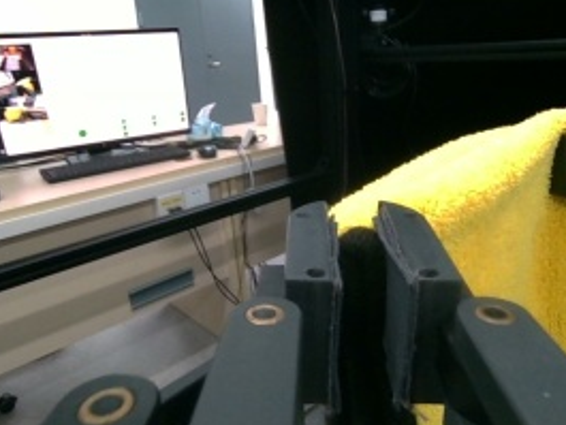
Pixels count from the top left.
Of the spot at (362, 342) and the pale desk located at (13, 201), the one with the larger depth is the pale desk located at (13, 201).
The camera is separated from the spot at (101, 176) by 1.4 meters.
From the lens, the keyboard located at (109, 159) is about 1.5 meters away.
